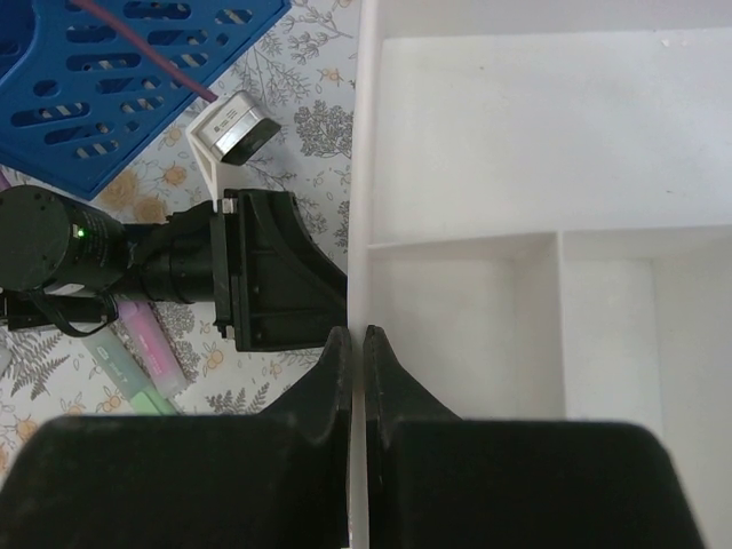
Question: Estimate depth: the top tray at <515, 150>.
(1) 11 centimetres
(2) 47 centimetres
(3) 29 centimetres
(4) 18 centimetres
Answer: 4

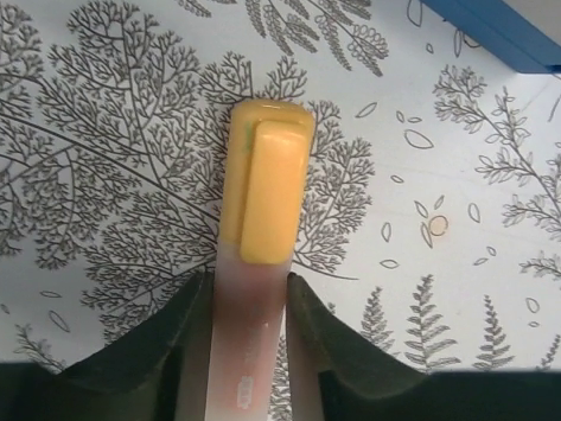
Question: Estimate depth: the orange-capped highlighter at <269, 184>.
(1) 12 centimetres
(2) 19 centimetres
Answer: 1

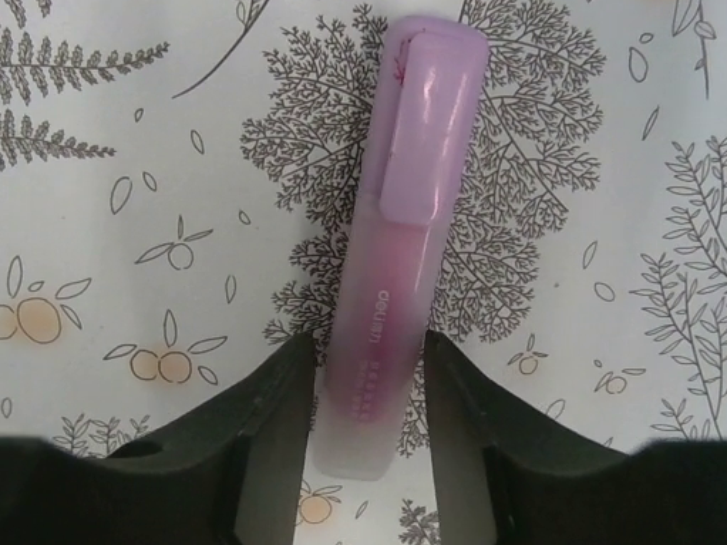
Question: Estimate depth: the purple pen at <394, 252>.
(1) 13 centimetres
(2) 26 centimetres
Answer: 1

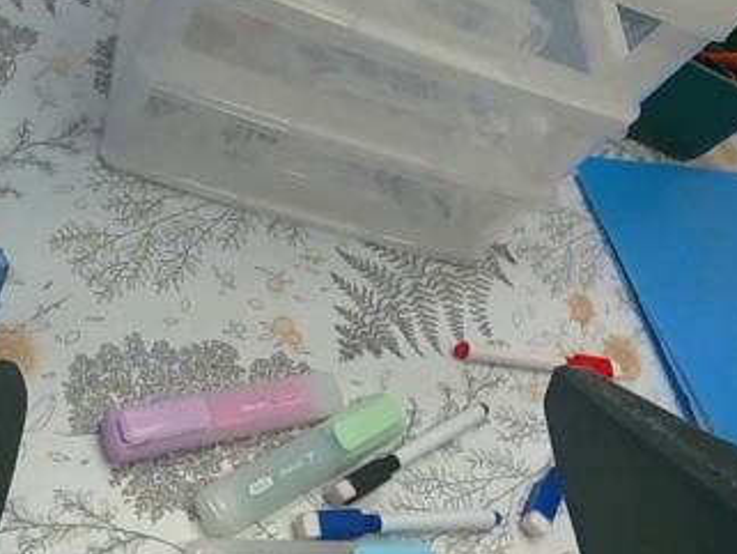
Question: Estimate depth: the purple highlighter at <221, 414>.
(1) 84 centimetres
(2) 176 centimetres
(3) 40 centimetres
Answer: 3

